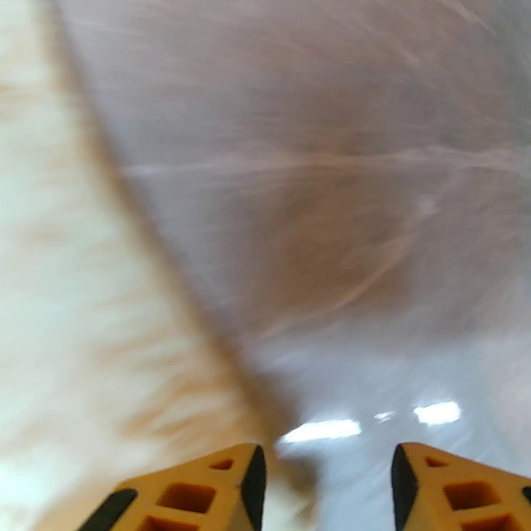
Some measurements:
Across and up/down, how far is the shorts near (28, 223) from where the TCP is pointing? 0.103 meters to the left, then 0.044 meters up
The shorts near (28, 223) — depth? 0.107 meters
